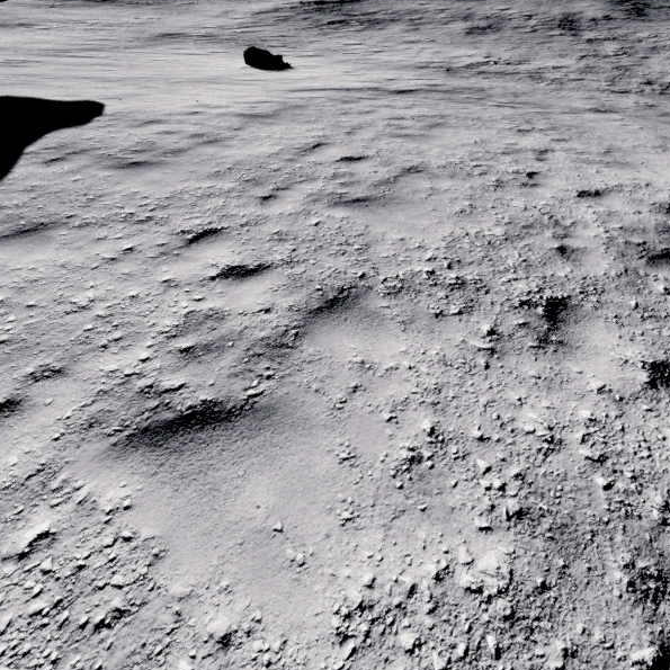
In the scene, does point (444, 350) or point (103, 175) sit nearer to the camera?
point (444, 350)

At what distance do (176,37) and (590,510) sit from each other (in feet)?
117

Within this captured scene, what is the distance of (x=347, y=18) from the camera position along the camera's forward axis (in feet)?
107

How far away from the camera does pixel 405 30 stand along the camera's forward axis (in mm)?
29337

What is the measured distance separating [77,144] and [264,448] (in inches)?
306

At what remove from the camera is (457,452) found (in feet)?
7.96

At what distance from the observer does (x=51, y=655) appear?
5.20 ft

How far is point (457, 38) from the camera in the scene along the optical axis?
27.3 metres

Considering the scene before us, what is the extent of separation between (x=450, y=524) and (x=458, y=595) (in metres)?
0.34

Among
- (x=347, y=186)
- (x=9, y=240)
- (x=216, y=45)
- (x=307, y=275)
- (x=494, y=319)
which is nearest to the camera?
(x=494, y=319)

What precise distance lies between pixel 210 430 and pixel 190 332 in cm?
107

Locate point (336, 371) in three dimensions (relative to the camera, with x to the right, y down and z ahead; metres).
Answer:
(0.01, 0.29, 2.91)

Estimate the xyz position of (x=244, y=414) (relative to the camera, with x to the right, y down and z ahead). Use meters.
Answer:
(-0.64, 0.57, 2.56)

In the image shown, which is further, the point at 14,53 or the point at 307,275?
the point at 14,53

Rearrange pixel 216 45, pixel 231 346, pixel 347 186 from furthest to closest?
pixel 216 45
pixel 347 186
pixel 231 346

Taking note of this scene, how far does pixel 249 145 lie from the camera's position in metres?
7.25

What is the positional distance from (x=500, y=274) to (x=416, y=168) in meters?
3.42

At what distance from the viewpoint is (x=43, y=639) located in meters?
1.62

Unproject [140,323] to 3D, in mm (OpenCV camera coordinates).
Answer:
(-1762, -99, 3247)

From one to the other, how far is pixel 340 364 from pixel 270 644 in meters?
1.80

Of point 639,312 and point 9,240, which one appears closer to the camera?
point 639,312

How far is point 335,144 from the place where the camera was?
7.50 metres

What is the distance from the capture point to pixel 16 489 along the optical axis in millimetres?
2114
